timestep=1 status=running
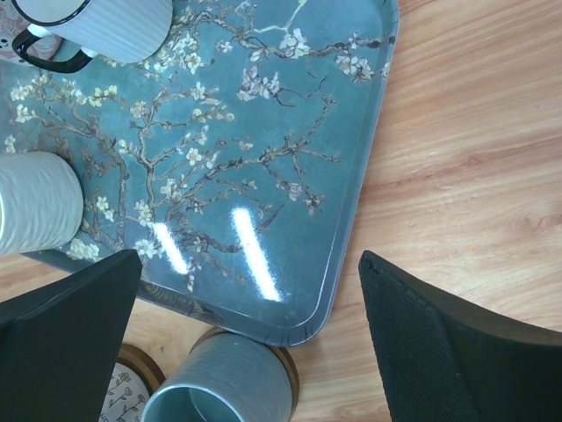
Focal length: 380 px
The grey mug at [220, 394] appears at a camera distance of 25.4 cm.
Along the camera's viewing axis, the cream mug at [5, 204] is 29.8 cm out.
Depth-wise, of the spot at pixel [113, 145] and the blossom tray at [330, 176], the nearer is the blossom tray at [330, 176].
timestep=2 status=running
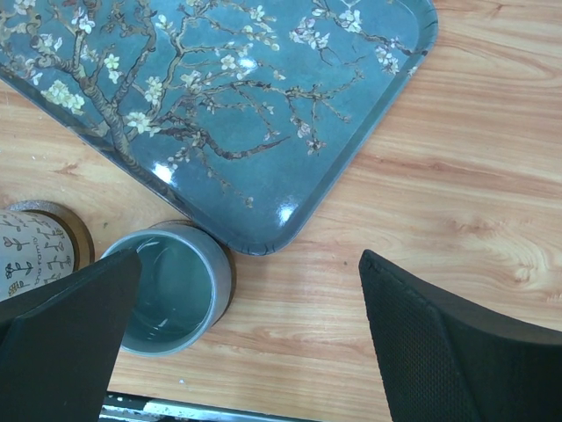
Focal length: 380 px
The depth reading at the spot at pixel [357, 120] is 36.9 cm.
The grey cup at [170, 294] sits 34.3 cm from the camera.
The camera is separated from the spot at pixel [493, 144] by 38.2 cm.
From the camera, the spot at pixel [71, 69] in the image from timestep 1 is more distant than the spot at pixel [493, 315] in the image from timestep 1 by 23.2 cm.
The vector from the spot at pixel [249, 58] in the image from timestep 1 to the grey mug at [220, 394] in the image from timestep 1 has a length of 26.3 cm.
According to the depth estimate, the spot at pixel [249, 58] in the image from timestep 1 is 31.9 cm from the camera.
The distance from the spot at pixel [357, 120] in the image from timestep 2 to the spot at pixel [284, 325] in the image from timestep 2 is 20.8 cm.
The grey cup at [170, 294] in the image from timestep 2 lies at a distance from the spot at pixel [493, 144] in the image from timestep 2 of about 34.4 cm.
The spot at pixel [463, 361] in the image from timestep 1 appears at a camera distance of 7.8 cm.
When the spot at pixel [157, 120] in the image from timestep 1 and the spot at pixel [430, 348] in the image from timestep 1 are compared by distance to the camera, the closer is the spot at pixel [430, 348] in the image from timestep 1.
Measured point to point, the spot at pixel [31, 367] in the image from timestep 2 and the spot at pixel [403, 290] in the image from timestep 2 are 9.3 cm apart.
